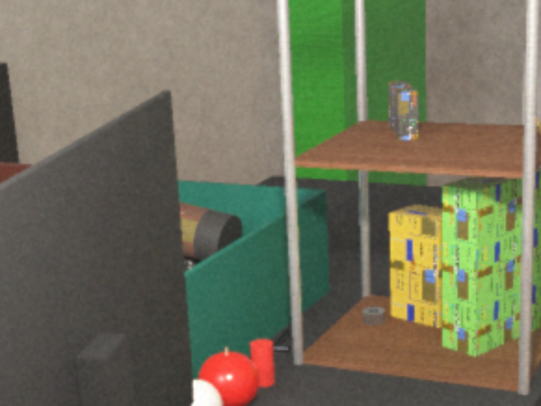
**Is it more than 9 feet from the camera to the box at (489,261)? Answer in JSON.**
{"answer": false}

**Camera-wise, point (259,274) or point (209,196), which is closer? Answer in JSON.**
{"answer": "point (259,274)"}

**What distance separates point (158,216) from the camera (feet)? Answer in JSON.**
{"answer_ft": 3.7}

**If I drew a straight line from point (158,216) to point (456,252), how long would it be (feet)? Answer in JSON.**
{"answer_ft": 1.9}

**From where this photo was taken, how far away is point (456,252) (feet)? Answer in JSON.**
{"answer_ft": 5.2}

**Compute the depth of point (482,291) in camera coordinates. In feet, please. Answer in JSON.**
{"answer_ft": 5.2}

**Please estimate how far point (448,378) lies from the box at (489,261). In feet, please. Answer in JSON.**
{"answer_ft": 0.6}

